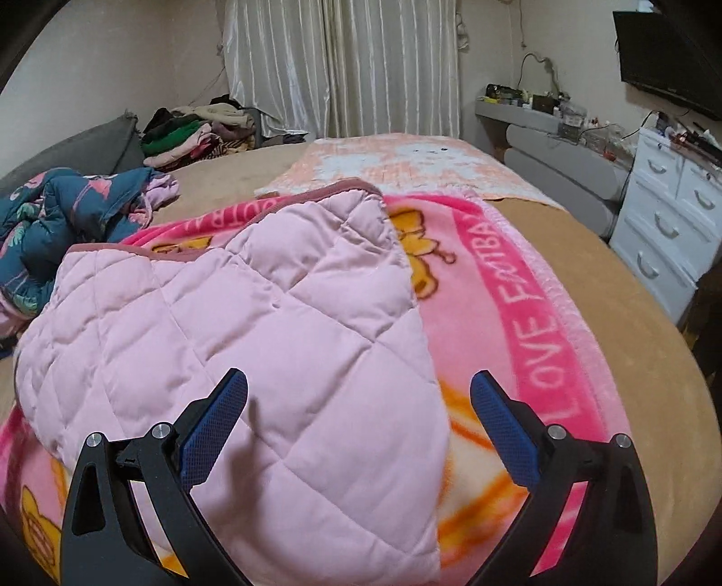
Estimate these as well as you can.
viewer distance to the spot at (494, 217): 44 centimeters
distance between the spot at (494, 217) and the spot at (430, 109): 226 centimeters
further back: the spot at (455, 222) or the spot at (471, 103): the spot at (471, 103)
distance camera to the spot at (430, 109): 203 centimeters
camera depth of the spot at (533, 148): 131 centimeters
